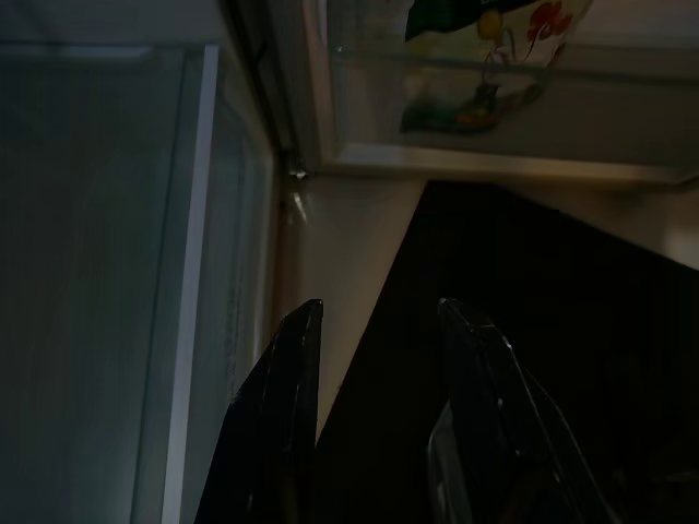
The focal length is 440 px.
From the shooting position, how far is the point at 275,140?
541 millimetres

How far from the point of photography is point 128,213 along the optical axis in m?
0.332

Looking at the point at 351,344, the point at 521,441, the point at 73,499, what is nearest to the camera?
the point at 521,441

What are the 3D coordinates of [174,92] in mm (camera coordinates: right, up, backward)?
(-139, 133, -341)

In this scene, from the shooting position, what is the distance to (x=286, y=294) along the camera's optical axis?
1.945ft

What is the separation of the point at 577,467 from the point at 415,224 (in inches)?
22.03

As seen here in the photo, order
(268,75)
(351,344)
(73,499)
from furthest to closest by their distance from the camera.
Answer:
1. (351,344)
2. (268,75)
3. (73,499)

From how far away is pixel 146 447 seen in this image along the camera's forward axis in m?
0.298

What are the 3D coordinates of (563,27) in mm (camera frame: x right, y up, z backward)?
(114, 125, -232)

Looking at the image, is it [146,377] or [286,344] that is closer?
[286,344]

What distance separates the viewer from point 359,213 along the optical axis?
61.6cm

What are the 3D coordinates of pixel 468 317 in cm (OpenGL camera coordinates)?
(2.5, -1.2, -9.5)

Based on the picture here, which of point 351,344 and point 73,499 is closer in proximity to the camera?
point 73,499

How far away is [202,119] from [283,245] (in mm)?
300

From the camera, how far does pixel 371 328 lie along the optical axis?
1.910ft

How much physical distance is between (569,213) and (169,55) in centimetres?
54.2

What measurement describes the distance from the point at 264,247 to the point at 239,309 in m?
0.116

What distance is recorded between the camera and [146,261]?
0.322 metres

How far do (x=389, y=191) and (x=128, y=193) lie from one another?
0.373 m

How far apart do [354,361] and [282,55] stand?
0.375 m

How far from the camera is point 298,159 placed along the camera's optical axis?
0.583 meters

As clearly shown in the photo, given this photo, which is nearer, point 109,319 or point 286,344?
point 286,344

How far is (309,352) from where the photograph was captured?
0.286ft
